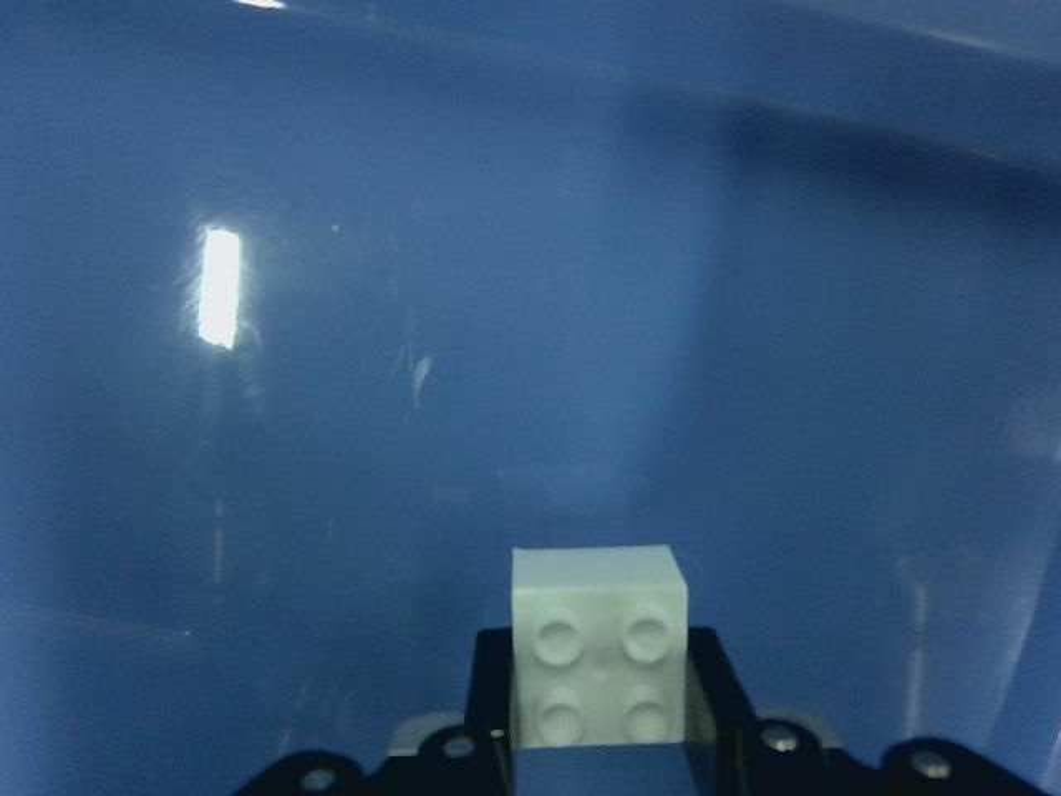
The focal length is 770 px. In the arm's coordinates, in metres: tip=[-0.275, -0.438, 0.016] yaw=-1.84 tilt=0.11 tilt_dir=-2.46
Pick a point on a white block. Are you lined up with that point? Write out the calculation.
White block: pixel (597, 637)
Going straight down, the gripper lands at: (579, 625)
Error right in the image ~ -0.002 m
Error up in the image ~ 0.018 m
Image right, in the arm's axes = (cos(yaw), sin(yaw)) = (cos(-1.84), sin(-1.84)) = (-0.266, -0.964)
Image up, in the arm's axes = (-sin(yaw), cos(yaw)) = (0.964, -0.266)
Move = error right * image right + error up * image up = -0.002 * (-0.266, -0.964) + 0.018 * (0.964, -0.266) = (0.018, -0.003) m
New position = tip + move = (-0.275, -0.438) + (0.018, -0.003) = (-0.257, -0.441) m
Distance to move = sqrt(0.018**2 + (-0.003)**2) = 0.018 m
Lined up (within 0.02 m)? 0.018 < 0.02, so yes
